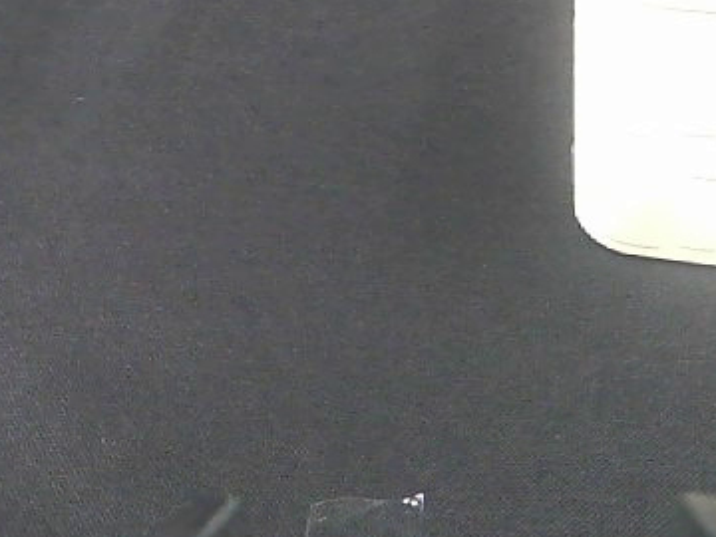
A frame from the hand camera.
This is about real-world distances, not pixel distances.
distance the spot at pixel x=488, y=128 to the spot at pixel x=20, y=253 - 0.235 m
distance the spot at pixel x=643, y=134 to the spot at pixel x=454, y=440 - 0.146 m
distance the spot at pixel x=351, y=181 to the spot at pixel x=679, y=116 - 0.173 m
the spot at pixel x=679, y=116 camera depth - 0.384 m
